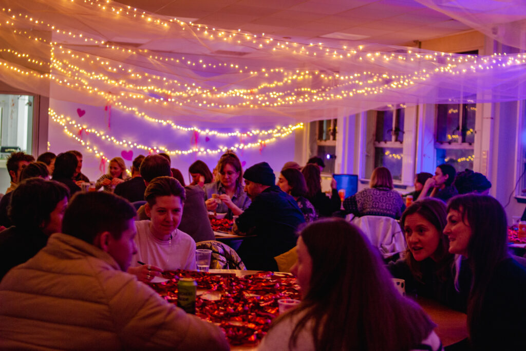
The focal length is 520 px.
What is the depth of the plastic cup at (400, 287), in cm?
217.4
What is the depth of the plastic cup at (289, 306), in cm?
198.4
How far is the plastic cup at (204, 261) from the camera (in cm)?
284.4
